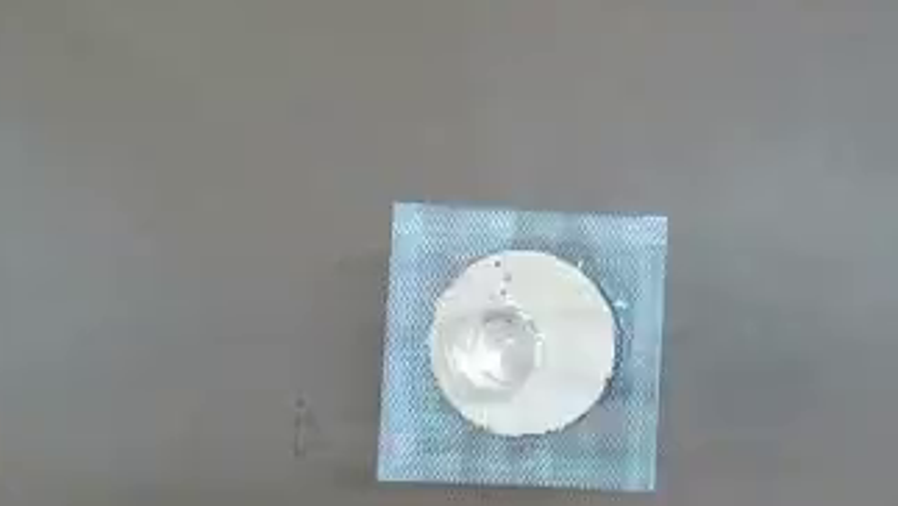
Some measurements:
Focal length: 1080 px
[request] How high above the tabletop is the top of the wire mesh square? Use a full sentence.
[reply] The top of the wire mesh square is 4.8in above the tabletop.
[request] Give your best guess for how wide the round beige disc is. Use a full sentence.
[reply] The round beige disc is roughly 3.2in across.
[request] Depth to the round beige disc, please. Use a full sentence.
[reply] From where the picture was taken, the round beige disc is about 18.8in away.
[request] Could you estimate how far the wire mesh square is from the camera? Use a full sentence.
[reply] The wire mesh square has a depth from the camera of 19.3in.
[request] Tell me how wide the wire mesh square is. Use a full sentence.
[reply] The physical width of the wire mesh square comes out to 4.9in.
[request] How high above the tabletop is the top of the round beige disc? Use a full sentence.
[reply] The top of the round beige disc is 5.3in above the tabletop.
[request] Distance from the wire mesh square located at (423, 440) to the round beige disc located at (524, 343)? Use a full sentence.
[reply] The vector from the round beige disc located at (524, 343) to the wire mesh square located at (423, 440) has a length of 2.6in.
